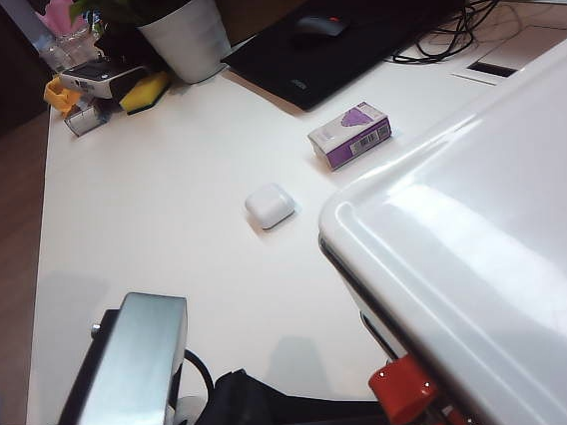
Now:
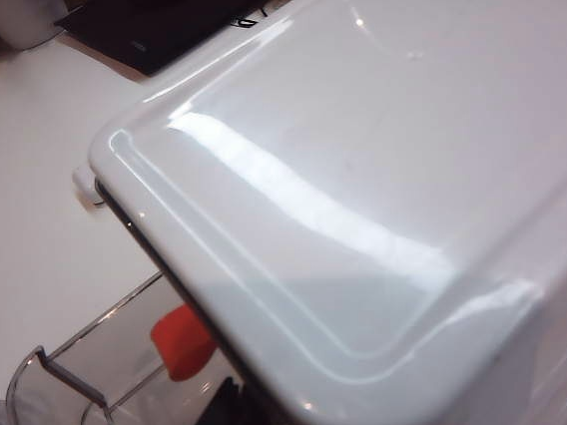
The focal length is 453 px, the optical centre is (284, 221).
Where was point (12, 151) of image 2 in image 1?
[188, 176]
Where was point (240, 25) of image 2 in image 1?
[394, 61]
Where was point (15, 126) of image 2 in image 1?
[190, 154]
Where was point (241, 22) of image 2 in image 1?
[395, 58]
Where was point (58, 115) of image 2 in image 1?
[225, 145]
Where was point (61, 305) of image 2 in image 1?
[234, 320]
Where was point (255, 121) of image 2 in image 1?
[474, 207]
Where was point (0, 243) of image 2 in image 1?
[182, 259]
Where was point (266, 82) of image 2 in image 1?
[479, 168]
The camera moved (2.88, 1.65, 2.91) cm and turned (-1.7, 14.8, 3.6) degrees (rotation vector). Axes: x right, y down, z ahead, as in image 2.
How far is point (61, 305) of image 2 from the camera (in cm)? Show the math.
In image 1: (234, 320)
Lens distortion: small
Without the rotation = (234, 320) rotated by (1.7, -14.8, -3.6) degrees = (117, 319)
Shift in x = 117 − 61 = 56 px
Pixels from centre = 117 − 284 = -167 px
Depth = (focal length × move right − pixels from centre × move ahead) ÷ shift = (453 × 2.88 − (-167) × 2.91) ÷ 56 = (1304.64 − (-485.97)) ÷ 56 = 1790.61 ÷ 56 = 32.0 cm
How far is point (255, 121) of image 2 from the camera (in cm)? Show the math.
In image 1: (474, 207)
Lens distortion: small
Without the rotation = (474, 207) rotated by (1.7, -14.8, -3.6) degrees = (346, 187)
Shift in x = 346 − 255 = 91 px
Pixels from centre = 346 − 284 = 62 px
Depth = (focal length × move right − pixels from centre × move ahead) ÷ shift = (453 × 2.88 − 62 × 2.91) ÷ 91 = (1304.64 − 180.42) ÷ 91 = 1124.22 ÷ 91 = 12.4 cm
